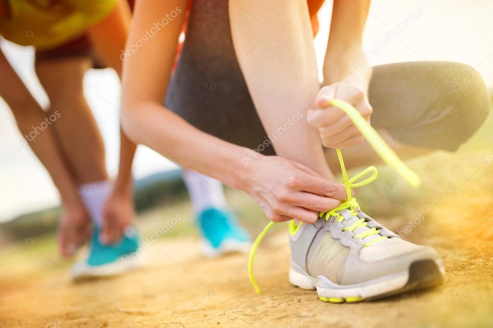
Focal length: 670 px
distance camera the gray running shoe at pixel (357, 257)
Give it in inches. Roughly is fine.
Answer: 37
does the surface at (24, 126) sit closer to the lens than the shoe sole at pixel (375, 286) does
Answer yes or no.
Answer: No.
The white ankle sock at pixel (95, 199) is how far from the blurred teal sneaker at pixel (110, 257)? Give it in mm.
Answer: 146
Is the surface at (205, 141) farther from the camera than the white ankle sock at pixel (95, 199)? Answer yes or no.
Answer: No.
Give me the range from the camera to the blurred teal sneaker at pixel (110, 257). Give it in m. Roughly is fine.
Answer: 1.62
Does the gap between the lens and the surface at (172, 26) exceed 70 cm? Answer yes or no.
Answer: Yes.
